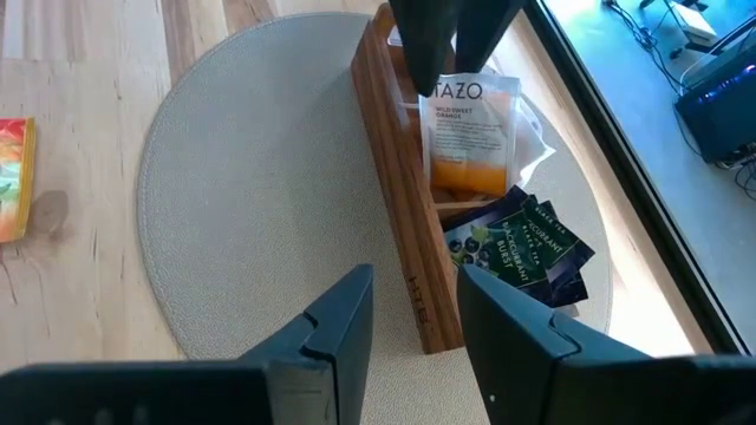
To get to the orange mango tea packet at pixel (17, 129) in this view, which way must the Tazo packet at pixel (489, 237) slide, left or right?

Left.

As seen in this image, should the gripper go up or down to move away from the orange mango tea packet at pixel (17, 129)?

Down.

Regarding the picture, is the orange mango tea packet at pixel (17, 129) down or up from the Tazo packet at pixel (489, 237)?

Up.

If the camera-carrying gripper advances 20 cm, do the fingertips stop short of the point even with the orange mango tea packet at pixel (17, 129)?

No.

